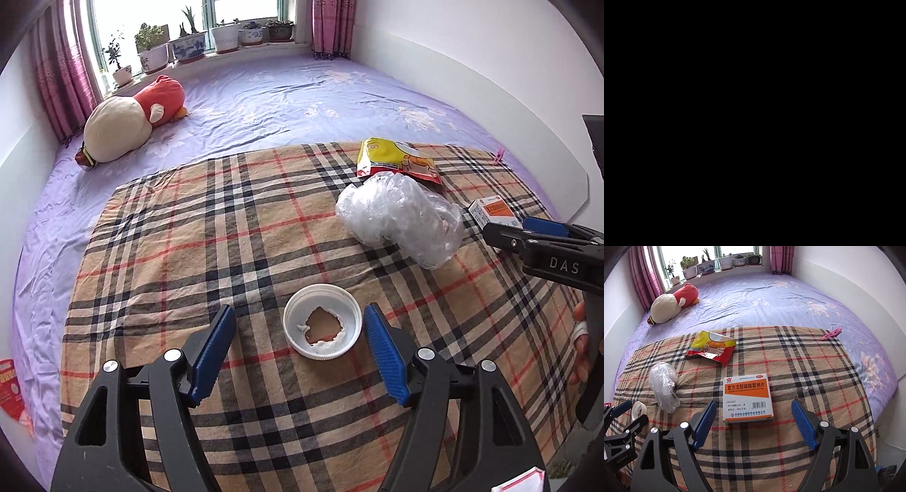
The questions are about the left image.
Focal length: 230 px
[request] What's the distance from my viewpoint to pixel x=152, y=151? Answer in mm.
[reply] 656 mm.
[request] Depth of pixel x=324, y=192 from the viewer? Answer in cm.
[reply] 18.4 cm.
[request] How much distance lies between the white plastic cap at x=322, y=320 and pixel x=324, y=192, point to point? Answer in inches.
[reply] 4.1 in.
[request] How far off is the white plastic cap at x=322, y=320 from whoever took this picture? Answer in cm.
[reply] 12.1 cm.
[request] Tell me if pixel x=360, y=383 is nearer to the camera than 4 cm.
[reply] No.
